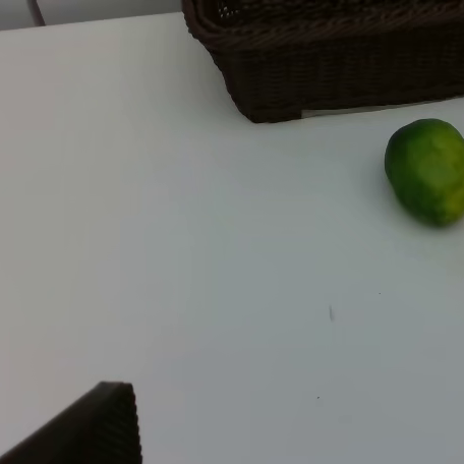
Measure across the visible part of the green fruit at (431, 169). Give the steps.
True size ≈ 8.0 cm
Endpoints: (410, 124), (455, 221)
Apparent size = sqrt((455 - 410)^2 + (221 - 124)^2) = 107 px
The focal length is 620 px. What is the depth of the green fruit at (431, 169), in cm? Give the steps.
Depth = focal length * true size / apparent size = 620 * 8.0 / 107 = 46.4 cm
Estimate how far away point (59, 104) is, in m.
0.541
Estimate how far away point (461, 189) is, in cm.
44.1
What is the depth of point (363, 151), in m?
0.519
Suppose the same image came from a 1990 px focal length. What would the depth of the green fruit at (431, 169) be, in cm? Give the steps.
Depth = focal length * true size / apparent size = 1990 * 8.0 / 107 = 148.8 cm
